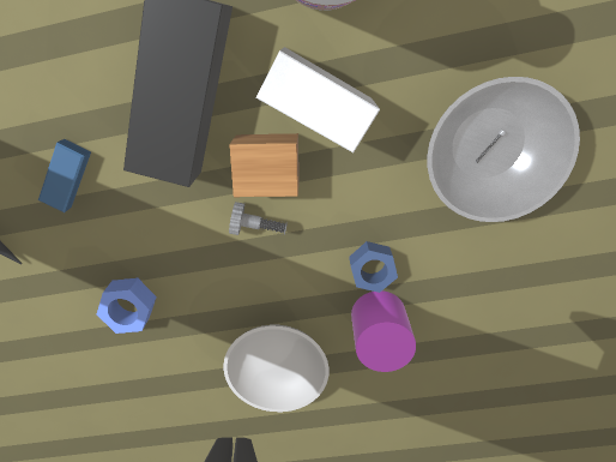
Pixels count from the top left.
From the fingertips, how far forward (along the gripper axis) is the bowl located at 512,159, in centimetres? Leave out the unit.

24.2

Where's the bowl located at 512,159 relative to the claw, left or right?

right

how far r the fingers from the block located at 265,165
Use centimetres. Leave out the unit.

22.4

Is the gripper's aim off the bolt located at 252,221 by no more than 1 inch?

No.

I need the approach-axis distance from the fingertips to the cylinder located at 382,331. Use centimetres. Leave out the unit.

19.9

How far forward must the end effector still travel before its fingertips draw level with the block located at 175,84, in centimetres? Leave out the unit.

22.2

